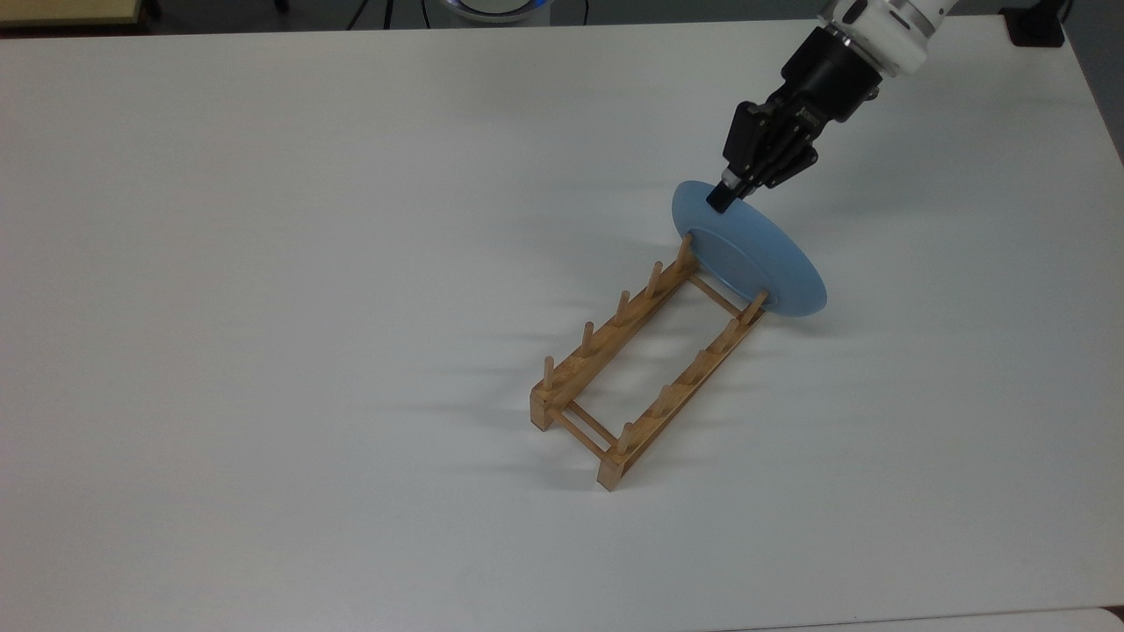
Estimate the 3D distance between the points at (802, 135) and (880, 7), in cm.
13.8
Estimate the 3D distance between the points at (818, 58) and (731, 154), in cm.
10.7
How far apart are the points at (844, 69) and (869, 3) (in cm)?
6.7
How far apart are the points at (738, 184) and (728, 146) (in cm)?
4.0
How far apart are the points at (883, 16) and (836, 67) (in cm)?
6.7
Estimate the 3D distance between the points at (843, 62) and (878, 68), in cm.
3.9
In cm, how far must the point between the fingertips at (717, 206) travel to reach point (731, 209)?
1.3
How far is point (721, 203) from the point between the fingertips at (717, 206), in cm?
1.4
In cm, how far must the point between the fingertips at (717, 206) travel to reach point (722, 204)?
1.4
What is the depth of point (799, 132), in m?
0.717
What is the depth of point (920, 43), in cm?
60.6
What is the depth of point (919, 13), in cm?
63.7
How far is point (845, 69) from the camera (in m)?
0.663
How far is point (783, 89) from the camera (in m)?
0.685
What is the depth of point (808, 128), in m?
0.720
